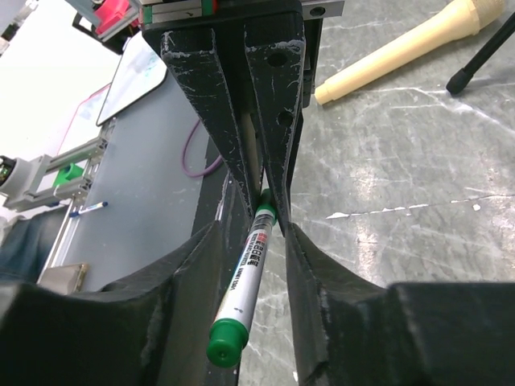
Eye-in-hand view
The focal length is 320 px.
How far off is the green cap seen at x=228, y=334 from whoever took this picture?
81 mm

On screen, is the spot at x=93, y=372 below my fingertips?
yes

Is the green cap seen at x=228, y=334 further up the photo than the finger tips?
no

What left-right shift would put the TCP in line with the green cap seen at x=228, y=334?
3 mm left

